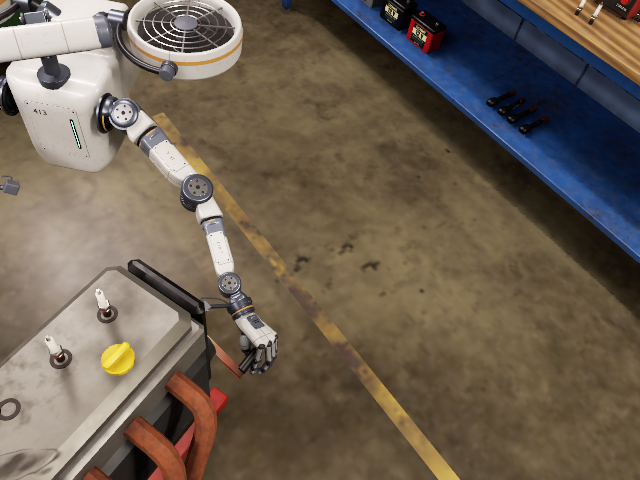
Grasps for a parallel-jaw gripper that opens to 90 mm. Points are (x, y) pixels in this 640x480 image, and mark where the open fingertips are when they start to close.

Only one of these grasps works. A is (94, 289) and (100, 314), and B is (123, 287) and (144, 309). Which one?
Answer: A

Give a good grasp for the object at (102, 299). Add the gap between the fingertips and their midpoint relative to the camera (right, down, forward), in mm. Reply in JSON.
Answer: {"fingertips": [[86, 310], [119, 292]], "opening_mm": 57, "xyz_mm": [-353, 100, 902]}

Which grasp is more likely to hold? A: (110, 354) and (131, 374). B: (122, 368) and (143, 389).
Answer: A

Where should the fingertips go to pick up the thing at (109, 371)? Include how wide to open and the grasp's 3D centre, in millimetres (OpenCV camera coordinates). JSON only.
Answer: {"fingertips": [[111, 353], [135, 372]], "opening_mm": 54, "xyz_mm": [-317, 198, 893]}

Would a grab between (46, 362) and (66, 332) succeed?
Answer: Yes

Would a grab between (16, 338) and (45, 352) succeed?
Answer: No

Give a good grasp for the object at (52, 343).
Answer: [[42, 353], [63, 340]]

